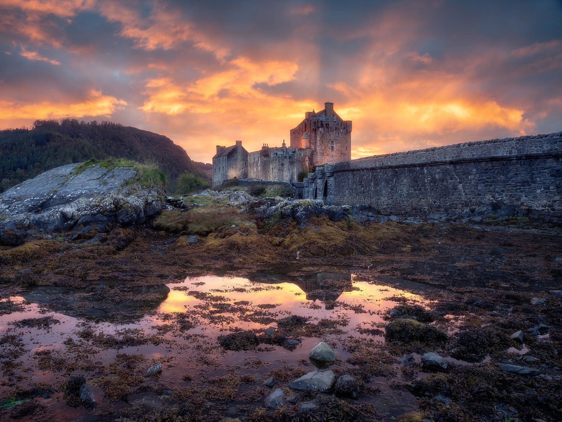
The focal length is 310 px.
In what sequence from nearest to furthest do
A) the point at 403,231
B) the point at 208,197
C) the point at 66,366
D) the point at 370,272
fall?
the point at 66,366, the point at 370,272, the point at 403,231, the point at 208,197

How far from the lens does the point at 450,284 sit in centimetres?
797

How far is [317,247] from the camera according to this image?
12366 mm

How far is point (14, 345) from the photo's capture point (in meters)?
4.53

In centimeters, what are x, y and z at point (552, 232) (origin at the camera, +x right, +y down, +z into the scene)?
(1239, 96, 1410)

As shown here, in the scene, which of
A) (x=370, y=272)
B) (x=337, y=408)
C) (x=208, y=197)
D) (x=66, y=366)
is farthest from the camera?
(x=208, y=197)

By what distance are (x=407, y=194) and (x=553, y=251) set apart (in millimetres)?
11116

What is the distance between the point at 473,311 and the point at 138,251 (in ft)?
37.3

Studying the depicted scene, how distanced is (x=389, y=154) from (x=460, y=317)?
1949 centimetres

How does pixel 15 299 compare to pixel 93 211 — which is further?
pixel 93 211

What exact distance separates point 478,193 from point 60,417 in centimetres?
2029

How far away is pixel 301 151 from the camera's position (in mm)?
57843

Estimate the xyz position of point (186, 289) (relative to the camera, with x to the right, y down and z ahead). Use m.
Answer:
(-2.37, 1.96, 7.73)

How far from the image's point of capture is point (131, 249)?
1238 centimetres

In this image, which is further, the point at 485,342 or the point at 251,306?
the point at 251,306

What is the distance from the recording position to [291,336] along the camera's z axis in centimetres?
503

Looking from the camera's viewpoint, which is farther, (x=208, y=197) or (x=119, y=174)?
(x=208, y=197)

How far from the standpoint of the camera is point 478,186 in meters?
17.8

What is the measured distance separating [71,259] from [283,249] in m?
7.44

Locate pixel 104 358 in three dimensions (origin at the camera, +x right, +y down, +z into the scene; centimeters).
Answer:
(-241, 202, 423)

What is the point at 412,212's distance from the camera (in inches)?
849

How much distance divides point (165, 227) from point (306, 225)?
716cm

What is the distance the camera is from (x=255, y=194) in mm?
41377
